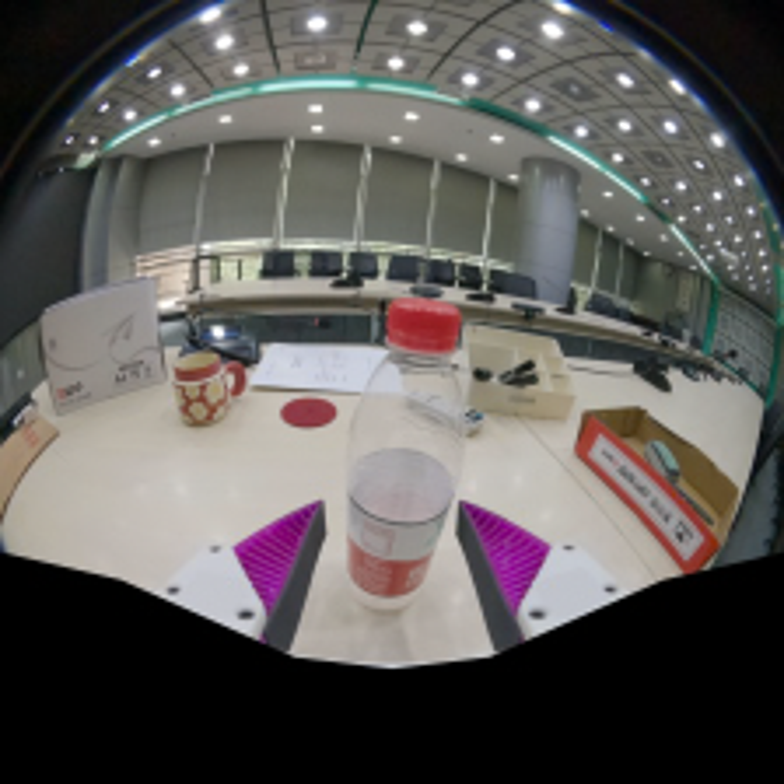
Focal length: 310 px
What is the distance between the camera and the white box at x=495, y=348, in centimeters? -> Close to 57.5 cm.
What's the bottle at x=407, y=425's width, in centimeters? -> Roughly 5.2 cm.
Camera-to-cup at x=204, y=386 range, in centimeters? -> 37.3 cm, roughly.
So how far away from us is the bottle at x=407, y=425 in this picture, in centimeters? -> Maybe 13.1 cm.
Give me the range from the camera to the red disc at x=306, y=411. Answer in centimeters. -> 47.1 cm, roughly.
